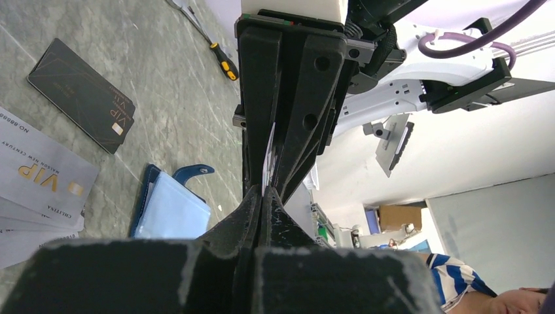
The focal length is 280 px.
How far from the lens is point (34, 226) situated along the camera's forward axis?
0.188 meters

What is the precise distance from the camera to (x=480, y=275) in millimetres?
2343

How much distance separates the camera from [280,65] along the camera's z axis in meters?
0.155

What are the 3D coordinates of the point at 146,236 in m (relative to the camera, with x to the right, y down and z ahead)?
(-0.123, 0.074, 0.267)

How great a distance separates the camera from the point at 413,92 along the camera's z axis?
0.461 metres

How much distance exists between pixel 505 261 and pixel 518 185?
2.223 ft

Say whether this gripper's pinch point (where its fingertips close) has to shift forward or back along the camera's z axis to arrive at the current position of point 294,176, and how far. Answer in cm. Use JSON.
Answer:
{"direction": "forward", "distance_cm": 5.6}

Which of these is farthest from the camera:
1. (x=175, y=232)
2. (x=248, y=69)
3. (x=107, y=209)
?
(x=175, y=232)

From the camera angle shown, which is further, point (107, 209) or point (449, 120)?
point (449, 120)

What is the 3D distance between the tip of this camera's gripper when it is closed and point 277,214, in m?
0.049

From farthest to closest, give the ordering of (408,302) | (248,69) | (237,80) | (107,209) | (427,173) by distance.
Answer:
(427,173), (237,80), (107,209), (248,69), (408,302)

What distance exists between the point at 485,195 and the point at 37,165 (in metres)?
3.117

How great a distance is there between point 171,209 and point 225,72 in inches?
13.86

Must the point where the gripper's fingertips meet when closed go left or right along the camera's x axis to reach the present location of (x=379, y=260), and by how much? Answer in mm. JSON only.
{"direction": "right", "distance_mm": 18}

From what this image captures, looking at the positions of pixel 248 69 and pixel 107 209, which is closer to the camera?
pixel 248 69

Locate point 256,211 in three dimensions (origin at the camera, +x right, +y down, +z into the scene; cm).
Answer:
(-0.7, 2.0, 10.5)

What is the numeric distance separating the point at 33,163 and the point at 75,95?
7.3cm

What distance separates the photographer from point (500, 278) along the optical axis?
229.7 cm

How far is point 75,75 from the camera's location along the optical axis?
9.71 inches

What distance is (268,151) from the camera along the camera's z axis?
165mm

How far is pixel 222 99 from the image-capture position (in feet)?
1.748

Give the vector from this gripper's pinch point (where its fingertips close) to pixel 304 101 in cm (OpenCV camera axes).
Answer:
(2.1, -4.9, 0.8)

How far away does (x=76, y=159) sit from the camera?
0.748ft

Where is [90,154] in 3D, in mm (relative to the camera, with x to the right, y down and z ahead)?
(-162, -4, 243)

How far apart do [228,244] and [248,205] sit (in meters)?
0.036

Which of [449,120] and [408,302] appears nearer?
[408,302]

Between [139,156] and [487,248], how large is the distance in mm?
2966
